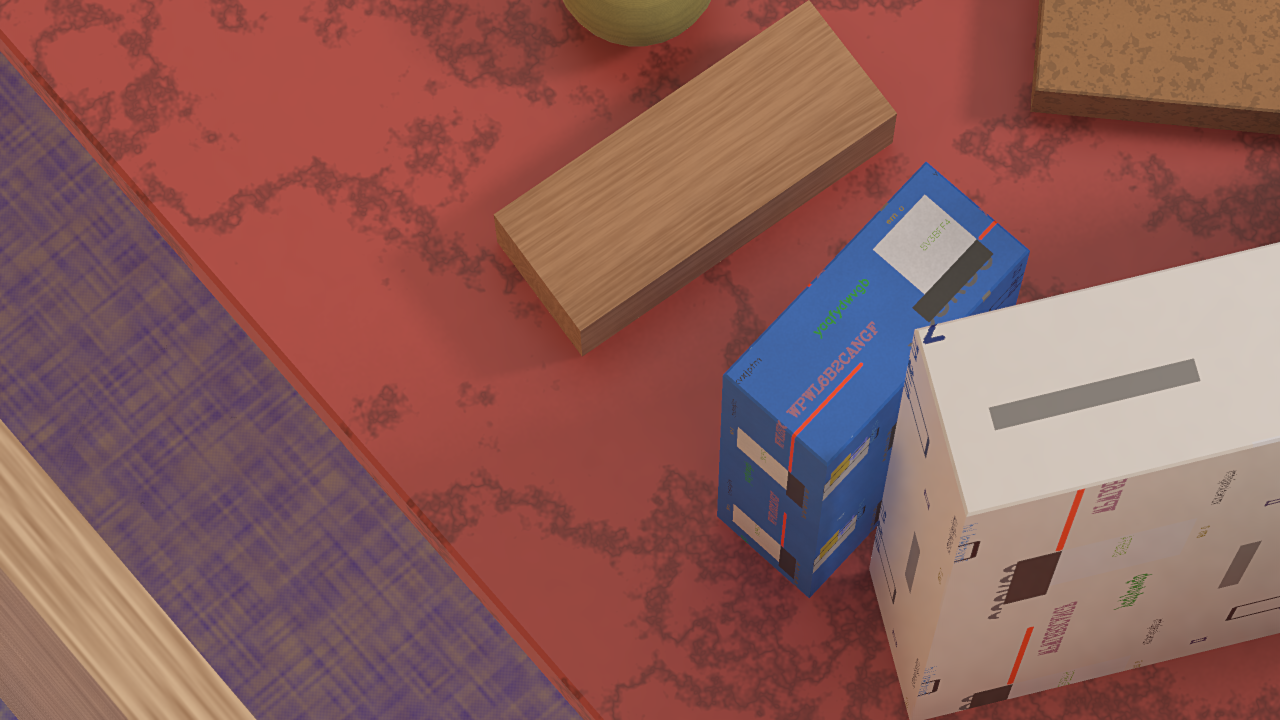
the block @ (695,177) observed depth - 1.46 meters
closer: pixel (1124,689) or pixel (108,413) - pixel (1124,689)
est. distance pixel (1175,110) to the box @ (850,375) - 0.24 meters
